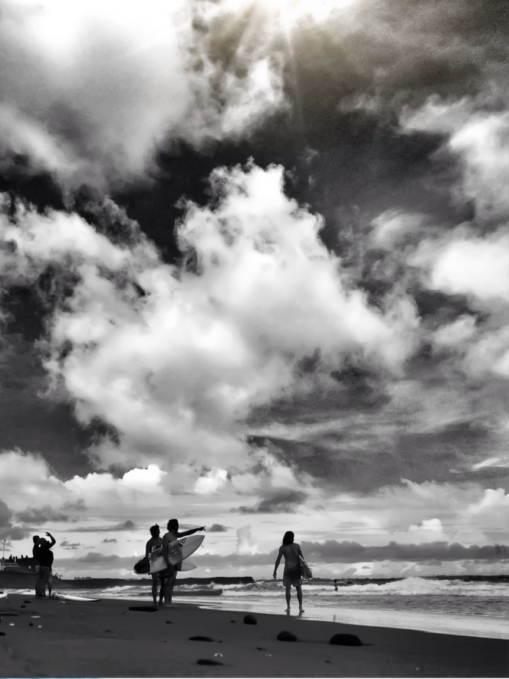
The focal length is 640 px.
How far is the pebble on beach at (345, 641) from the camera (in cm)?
606.2
